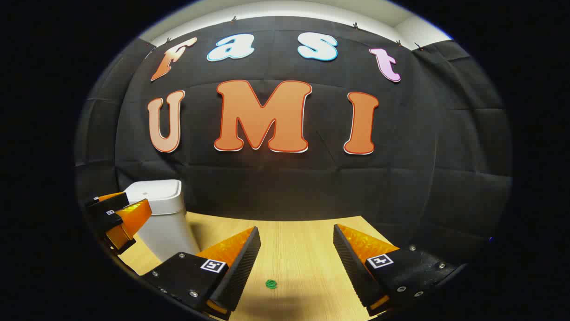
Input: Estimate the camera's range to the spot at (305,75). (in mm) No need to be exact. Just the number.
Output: 571
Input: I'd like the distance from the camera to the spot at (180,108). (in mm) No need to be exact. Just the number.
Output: 553
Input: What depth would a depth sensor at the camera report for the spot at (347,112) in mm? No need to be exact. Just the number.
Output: 631
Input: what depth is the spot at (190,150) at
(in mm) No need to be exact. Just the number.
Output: 599
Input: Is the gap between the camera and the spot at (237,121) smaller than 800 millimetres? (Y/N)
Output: Y
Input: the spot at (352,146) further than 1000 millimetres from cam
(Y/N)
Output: N
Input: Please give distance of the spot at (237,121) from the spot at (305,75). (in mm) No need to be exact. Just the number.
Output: 384
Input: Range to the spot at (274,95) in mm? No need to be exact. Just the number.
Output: 586
